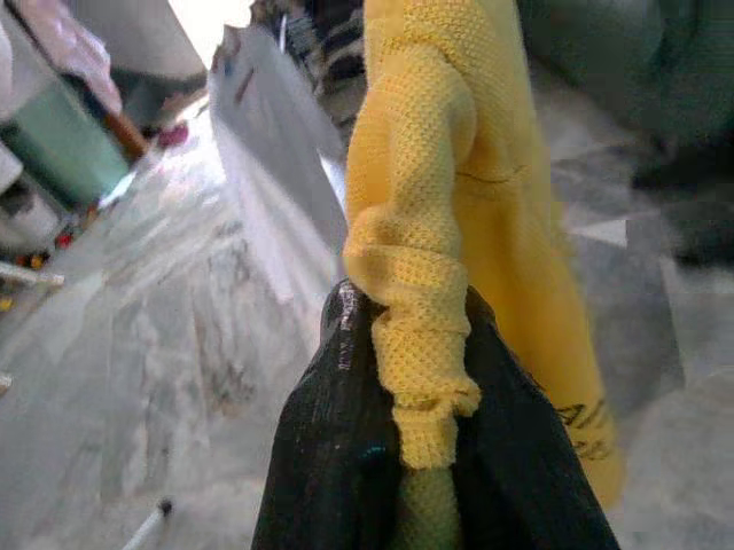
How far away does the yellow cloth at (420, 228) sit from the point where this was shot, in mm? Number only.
66
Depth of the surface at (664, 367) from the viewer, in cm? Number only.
92.0
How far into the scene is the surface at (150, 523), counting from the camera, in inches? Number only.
38.6
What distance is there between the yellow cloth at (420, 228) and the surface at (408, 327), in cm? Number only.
1.4
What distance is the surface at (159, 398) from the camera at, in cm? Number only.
125.5
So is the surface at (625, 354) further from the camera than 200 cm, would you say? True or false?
False.
